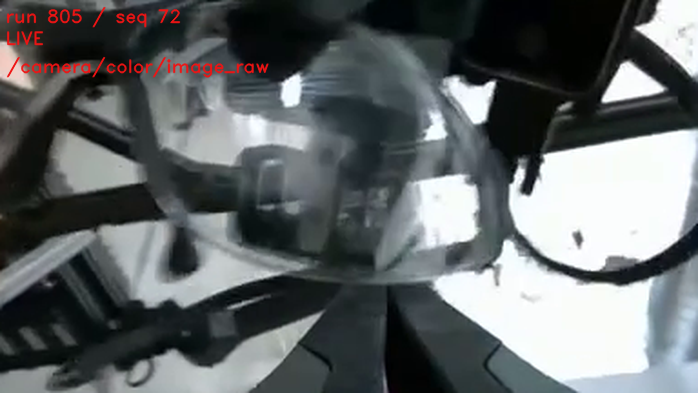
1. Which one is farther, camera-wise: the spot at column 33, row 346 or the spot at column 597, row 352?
spot at column 597, row 352
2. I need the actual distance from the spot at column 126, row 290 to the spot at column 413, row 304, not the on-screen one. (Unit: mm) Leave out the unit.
825
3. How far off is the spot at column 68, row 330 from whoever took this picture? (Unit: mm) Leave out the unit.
746
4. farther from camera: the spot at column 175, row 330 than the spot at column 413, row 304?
Yep.
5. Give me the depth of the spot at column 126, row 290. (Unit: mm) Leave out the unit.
836
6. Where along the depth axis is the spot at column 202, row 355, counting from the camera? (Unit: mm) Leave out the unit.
803
